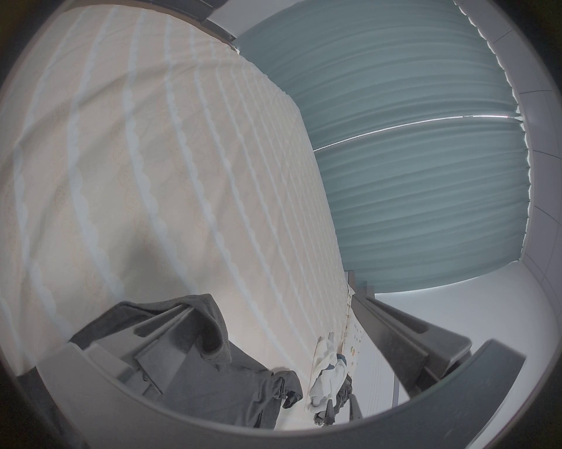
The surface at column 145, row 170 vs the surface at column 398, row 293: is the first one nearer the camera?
yes
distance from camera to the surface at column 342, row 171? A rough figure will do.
49in
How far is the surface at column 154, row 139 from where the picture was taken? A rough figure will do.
6in
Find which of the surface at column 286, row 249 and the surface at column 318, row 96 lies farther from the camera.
the surface at column 318, row 96
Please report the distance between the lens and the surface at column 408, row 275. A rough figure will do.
52in
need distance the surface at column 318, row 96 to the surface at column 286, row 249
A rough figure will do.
54in
